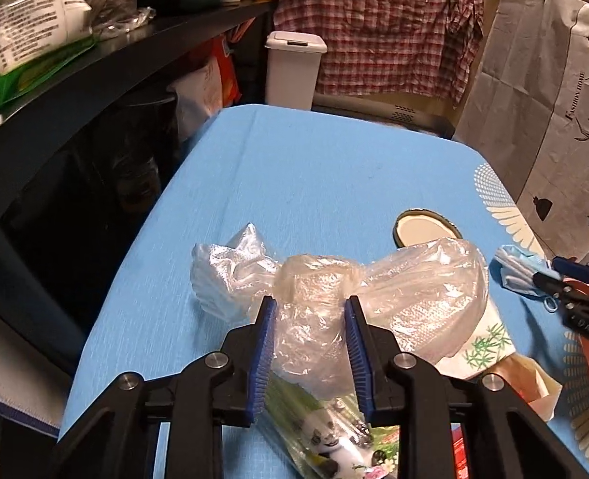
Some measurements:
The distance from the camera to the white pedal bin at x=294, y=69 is 0.84 m.
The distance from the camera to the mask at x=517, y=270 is 0.24 m.
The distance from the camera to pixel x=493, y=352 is 0.15 m.
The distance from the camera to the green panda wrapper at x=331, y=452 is 0.14 m.
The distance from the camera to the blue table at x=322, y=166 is 0.35 m.
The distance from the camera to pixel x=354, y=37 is 0.91 m.
